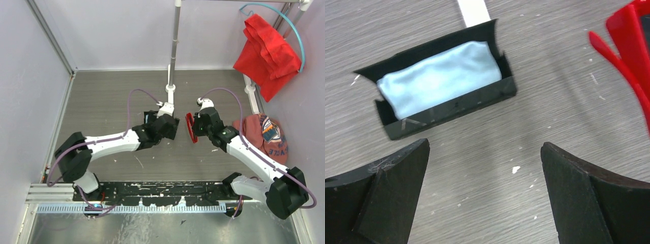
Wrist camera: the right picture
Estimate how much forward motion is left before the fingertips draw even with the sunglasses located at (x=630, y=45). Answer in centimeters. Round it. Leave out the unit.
4
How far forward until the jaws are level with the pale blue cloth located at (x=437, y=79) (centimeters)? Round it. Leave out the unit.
11
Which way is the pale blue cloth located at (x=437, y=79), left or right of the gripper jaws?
left
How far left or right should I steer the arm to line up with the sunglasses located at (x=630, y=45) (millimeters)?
93 right
